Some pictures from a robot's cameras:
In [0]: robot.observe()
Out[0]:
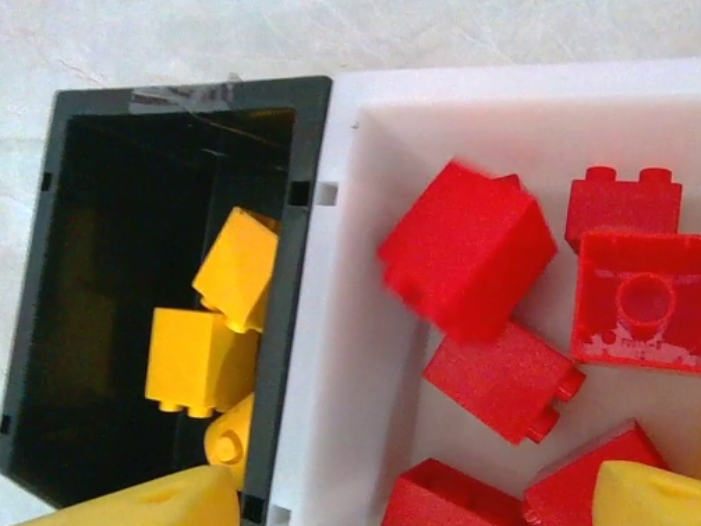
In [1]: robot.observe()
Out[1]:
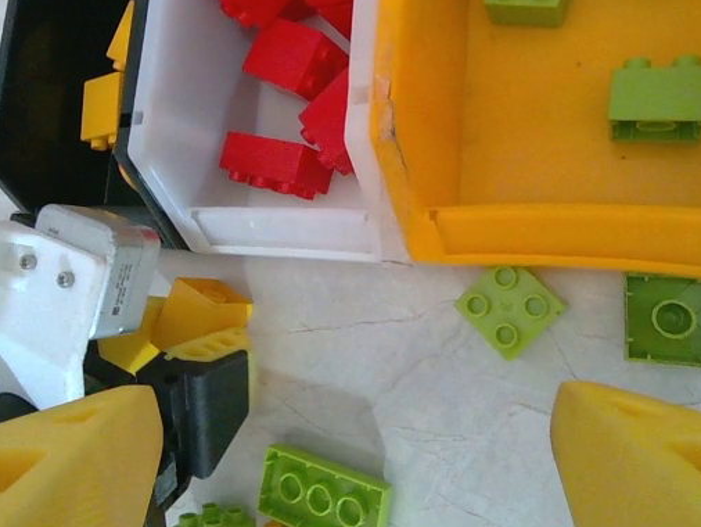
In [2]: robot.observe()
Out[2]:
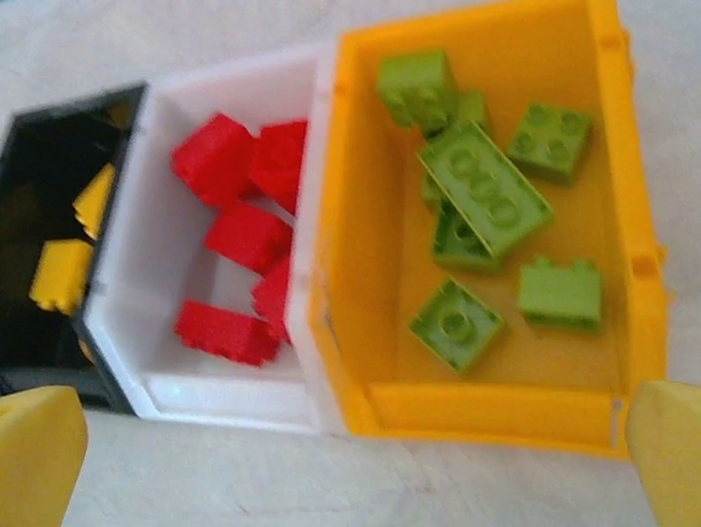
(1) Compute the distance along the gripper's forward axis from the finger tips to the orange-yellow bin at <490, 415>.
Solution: 3.1 inches
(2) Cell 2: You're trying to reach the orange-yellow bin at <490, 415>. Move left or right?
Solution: Right
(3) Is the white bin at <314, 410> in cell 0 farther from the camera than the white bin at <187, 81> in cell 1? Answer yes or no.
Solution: No
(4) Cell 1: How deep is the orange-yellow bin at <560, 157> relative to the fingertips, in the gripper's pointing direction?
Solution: 5.8 inches
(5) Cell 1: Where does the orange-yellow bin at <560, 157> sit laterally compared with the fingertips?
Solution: 3.5 inches to the right
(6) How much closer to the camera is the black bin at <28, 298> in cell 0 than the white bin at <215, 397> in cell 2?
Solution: 2.3 inches
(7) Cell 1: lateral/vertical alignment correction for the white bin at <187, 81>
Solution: 3.1 inches to the left / 0.4 inches up
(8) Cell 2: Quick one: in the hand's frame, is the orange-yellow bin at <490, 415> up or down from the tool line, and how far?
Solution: 3.4 inches down
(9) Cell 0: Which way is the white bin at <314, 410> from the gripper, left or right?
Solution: Left
